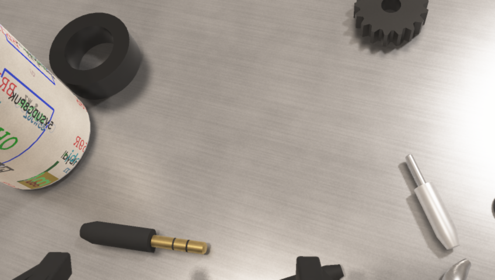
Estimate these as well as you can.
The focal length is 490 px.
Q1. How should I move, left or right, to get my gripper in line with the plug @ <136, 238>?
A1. left

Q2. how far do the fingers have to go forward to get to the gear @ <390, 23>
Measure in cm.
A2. 15.5

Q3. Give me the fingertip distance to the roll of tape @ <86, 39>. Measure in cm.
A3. 21.3

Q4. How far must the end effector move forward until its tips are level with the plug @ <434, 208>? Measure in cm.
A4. 8.8

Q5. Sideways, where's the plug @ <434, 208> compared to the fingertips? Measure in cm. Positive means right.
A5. 10.9

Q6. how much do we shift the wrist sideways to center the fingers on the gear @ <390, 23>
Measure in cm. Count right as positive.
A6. 9.9

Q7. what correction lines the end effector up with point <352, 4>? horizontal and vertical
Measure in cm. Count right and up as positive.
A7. (8.2, 7.5)

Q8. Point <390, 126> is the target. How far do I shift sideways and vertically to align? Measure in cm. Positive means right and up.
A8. (9.6, 1.1)

